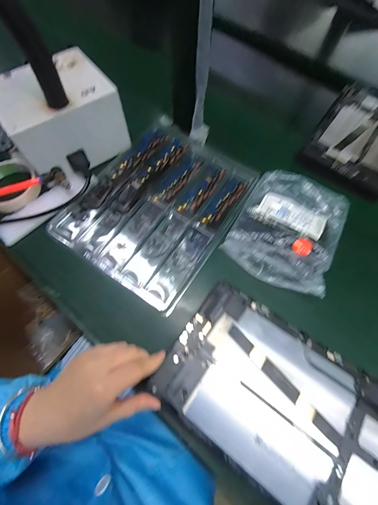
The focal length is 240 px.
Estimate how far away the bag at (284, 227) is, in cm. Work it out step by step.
Edges: (237, 217), (338, 245)
Actual span: about 15.1 cm
Span in pixels = sqrt((338 - 237)^2 + (245 - 217)^2) = 105 px
Depth = focal length * actual span / span in pixels = 240 * 15.1 / 105 = 34.5 cm
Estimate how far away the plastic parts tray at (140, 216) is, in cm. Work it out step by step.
Edges: (197, 142), (105, 273)
Actual span: about 25.0 cm
Span in pixels = sqrt((197 - 105)^2 + (273 - 142)^2) = 160 px
Depth = focal length * actual span / span in pixels = 240 * 25.0 / 160 = 37.5 cm
